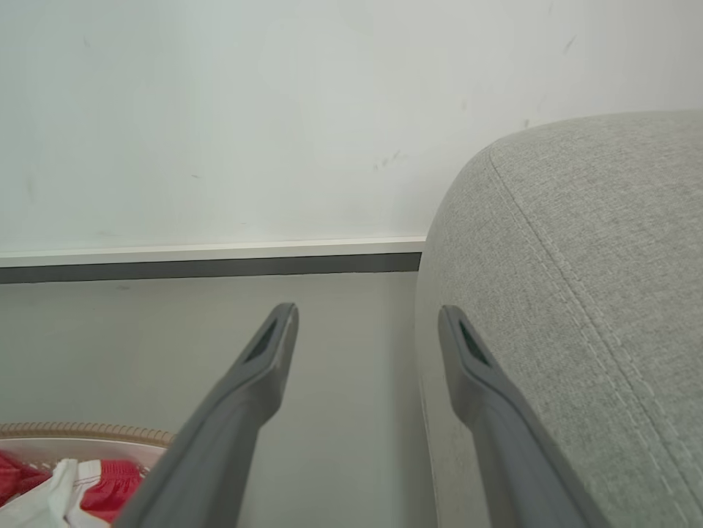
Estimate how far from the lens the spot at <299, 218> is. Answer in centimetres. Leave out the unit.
57.9
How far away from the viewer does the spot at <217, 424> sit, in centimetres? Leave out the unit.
7.0
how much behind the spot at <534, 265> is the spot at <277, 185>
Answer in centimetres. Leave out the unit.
37.8
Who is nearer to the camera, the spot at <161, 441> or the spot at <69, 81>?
spot at <161, 441>
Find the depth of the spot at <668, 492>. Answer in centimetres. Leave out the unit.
9.0
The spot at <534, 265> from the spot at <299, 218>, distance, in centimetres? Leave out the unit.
45.1
